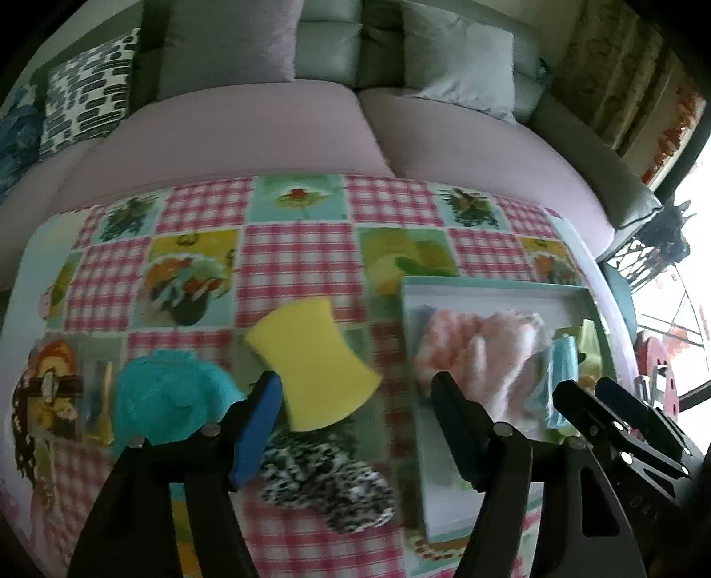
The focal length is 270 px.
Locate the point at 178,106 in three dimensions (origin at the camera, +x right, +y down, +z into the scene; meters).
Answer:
(-0.440, -0.500, 0.435)

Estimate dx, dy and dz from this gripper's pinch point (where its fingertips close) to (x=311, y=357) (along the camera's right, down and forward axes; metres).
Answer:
(-0.032, 0.003, 0.070)

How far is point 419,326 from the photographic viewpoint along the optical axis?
24.9 cm

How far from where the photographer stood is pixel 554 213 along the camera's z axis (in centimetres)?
42.9

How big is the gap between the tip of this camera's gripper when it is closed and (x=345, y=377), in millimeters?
72

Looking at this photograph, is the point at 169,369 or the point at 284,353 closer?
the point at 169,369

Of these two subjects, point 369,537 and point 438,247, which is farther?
point 438,247

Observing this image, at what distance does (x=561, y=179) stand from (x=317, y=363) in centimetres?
77.1

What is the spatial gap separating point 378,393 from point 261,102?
2.013 ft

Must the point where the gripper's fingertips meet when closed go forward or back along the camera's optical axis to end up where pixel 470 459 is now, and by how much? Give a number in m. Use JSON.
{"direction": "back", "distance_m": 0.058}

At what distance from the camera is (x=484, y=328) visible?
21.3 centimetres

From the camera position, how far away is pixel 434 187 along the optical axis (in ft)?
1.198

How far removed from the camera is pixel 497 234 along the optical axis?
343mm

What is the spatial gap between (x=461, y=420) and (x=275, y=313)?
16.5cm

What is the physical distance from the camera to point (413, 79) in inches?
22.02

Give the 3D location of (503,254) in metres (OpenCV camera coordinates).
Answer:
(0.202, -0.071, 0.327)

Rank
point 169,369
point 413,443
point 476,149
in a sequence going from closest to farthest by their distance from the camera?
point 169,369
point 413,443
point 476,149

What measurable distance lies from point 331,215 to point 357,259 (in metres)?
0.069

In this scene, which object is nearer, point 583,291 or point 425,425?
point 425,425

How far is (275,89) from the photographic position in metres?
0.499

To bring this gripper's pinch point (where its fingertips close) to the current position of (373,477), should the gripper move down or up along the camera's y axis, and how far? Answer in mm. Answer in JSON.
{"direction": "down", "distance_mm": 84}

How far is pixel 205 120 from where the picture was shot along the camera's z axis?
1.317 feet

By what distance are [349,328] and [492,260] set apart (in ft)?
0.688

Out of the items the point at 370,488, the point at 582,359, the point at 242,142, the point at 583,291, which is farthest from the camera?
the point at 242,142

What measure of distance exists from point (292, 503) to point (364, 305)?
184mm

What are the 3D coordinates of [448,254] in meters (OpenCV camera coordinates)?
(0.112, -0.062, 0.308)

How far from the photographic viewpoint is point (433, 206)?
0.344 metres
